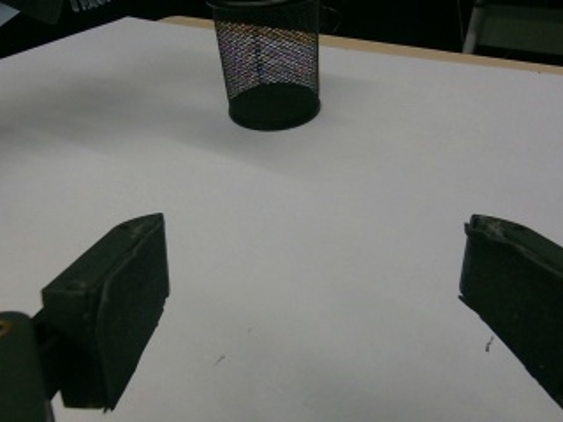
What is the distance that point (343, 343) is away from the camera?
174mm

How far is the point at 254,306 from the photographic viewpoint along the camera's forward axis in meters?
0.192

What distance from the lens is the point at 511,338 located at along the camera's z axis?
0.082 meters

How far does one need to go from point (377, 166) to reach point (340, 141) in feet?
0.139

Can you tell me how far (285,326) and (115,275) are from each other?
0.128m

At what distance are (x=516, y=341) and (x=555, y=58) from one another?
200.7 centimetres

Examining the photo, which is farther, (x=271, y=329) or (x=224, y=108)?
(x=224, y=108)

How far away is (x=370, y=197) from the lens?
24.8cm

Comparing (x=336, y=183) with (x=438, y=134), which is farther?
(x=438, y=134)

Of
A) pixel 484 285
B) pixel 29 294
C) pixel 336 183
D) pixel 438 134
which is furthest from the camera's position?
pixel 438 134

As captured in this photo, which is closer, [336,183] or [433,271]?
[433,271]

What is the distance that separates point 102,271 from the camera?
6.5 cm

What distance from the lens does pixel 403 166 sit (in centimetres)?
27.0

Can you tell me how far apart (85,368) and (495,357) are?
16.5 centimetres

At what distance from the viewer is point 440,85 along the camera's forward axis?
1.186 feet

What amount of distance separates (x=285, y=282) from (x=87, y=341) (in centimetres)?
14.5

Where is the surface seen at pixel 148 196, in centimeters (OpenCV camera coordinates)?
(-9.2, -1.0, 26.4)

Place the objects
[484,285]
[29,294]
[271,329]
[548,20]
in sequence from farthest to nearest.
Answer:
[548,20], [29,294], [271,329], [484,285]

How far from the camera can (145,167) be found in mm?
290

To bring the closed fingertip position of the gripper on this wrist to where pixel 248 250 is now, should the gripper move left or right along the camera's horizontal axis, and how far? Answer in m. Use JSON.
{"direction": "left", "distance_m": 0.027}

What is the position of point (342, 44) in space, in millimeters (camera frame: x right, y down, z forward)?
(84, -229, 525)

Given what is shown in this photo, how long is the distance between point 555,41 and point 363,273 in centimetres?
164.9

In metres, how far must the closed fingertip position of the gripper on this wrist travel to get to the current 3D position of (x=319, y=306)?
0.088

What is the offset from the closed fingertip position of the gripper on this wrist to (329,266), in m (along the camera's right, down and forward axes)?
(0.018, 0.024, 0.096)

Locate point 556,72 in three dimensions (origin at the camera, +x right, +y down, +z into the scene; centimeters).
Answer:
(30.0, -15.1, 41.3)

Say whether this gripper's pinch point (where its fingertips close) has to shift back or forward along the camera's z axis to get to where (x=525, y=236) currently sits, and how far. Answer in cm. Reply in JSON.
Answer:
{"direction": "back", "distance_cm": 3.0}

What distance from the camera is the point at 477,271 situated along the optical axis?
0.091 metres
